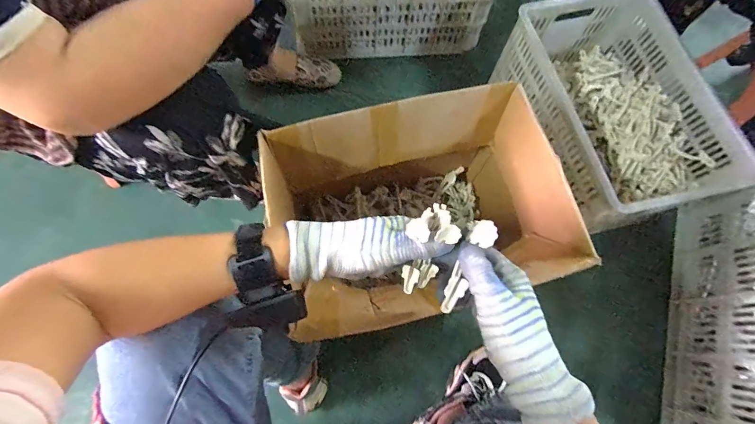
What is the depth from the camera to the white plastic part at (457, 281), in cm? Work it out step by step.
Edges: (485, 219), (449, 313)
True size parallel to the image plane ≈ 9.0 cm
Apparent size = sqrt((485 - 449)^2 + (313 - 219)^2) = 101 px
Focal length ≈ 350 px
Depth = focal length * true size / apparent size = 350 * 9.0 / 101 = 31.2 cm
